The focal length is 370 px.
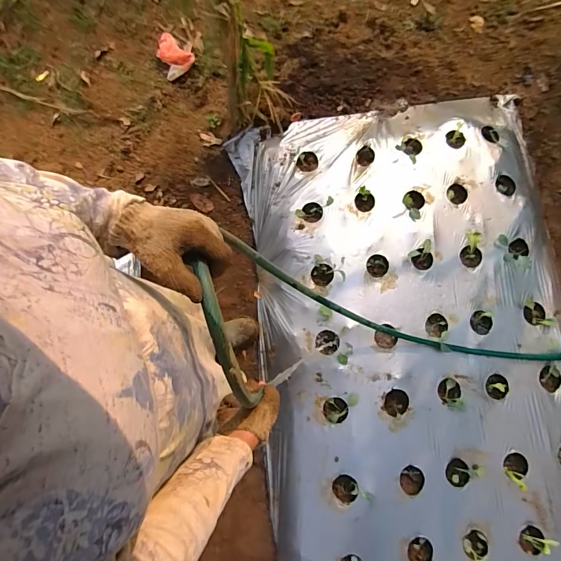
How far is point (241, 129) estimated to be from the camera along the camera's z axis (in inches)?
52.58

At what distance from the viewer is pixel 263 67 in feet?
4.613

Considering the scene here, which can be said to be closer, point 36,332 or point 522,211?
point 36,332

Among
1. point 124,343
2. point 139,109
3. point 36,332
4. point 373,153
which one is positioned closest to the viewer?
point 36,332

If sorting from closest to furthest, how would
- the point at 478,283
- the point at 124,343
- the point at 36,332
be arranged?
the point at 36,332, the point at 124,343, the point at 478,283

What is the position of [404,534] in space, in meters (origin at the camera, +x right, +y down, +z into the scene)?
(0.344, 0.708, 1.021)

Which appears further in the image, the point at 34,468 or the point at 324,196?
the point at 324,196

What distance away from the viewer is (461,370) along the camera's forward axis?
3.637 ft

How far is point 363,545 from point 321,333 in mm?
586

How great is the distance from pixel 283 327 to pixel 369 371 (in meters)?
0.296

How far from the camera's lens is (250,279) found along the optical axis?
51.83 inches

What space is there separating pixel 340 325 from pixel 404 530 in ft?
1.931

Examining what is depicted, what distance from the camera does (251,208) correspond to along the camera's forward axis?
1351 millimetres

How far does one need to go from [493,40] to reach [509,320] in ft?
3.985

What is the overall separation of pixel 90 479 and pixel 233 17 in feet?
3.366

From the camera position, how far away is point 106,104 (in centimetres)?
145.3

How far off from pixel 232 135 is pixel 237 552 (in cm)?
140.5

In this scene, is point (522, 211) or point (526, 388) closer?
point (526, 388)

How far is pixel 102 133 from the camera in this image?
1435 millimetres

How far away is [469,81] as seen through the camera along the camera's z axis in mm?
1457

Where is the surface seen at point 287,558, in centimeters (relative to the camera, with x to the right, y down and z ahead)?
(2.2, 82.8, 109.4)

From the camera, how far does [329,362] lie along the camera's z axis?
3.627 ft

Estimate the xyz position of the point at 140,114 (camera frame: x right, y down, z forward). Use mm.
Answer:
(-551, -652, 1442)
